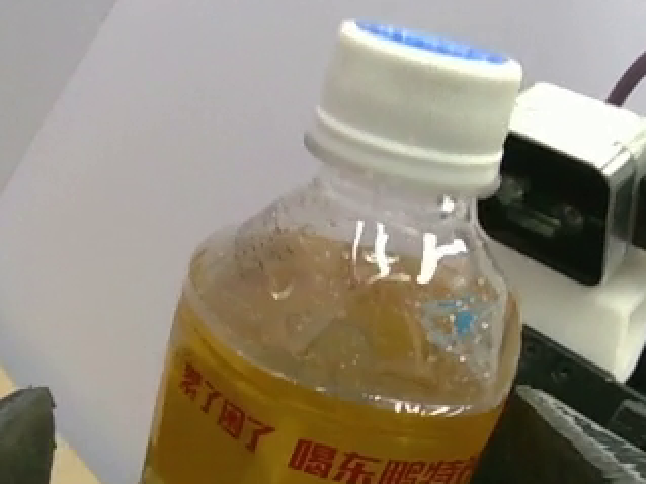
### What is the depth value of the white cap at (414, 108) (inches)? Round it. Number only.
4

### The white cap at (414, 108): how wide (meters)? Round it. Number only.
0.03

